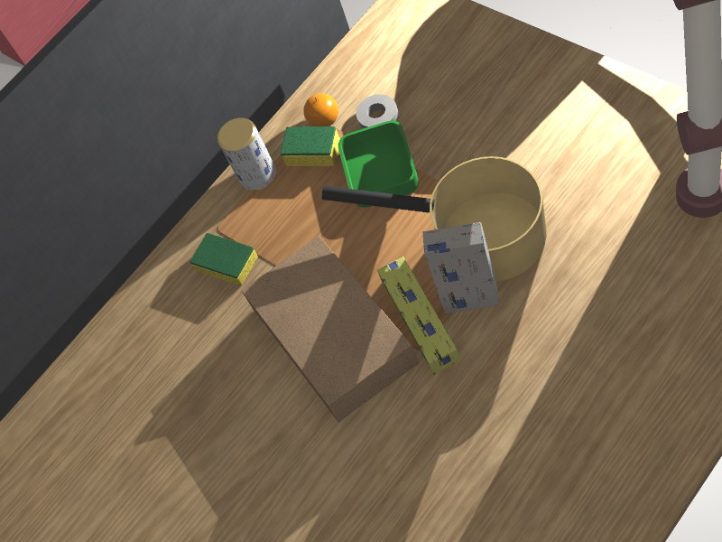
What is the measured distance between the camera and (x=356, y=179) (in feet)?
6.318

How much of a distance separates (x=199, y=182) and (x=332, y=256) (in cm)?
63.5

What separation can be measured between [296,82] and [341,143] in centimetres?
54.0

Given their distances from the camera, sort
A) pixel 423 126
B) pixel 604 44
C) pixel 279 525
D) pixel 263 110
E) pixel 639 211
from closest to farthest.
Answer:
pixel 279 525 → pixel 639 211 → pixel 423 126 → pixel 263 110 → pixel 604 44

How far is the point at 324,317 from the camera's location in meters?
1.734

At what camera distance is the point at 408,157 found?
6.314 feet

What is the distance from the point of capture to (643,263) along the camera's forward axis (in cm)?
173.3

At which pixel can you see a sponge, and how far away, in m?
[224,258], 1.873 m

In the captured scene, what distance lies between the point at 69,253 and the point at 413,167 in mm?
684

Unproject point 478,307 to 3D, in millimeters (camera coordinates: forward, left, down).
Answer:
(1751, -178, 55)

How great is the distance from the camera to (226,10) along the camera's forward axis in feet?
7.091

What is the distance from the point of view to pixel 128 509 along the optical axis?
171.8 centimetres

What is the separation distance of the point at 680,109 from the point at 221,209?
77.3cm

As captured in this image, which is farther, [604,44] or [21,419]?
[604,44]

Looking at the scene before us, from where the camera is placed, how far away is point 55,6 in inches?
139.50

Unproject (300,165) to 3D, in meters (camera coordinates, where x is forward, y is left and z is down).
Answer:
(1.967, 0.103, -0.179)

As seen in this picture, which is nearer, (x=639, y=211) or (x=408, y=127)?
(x=639, y=211)

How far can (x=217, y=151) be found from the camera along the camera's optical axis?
2.334 m
